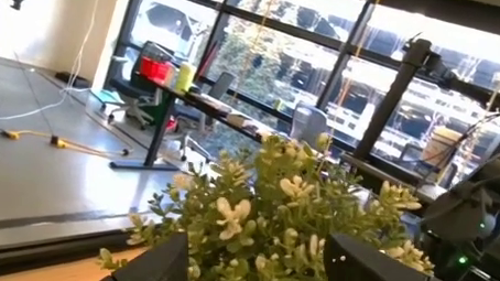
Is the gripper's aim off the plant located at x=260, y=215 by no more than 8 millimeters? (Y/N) N.
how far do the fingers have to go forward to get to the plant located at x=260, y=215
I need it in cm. About 6.2 centimeters, forward only.
